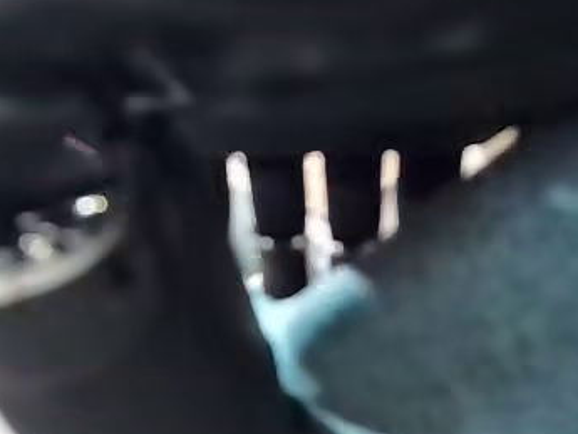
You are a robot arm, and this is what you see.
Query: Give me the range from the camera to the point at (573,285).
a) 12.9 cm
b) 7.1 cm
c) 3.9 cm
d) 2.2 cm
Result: b
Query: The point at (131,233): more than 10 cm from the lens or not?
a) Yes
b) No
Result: b
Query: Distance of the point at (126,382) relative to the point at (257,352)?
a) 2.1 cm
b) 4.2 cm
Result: a
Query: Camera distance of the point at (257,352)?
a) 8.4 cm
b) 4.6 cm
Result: a
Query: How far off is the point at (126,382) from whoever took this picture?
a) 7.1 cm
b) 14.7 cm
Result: a
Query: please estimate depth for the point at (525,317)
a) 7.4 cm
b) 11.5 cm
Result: a
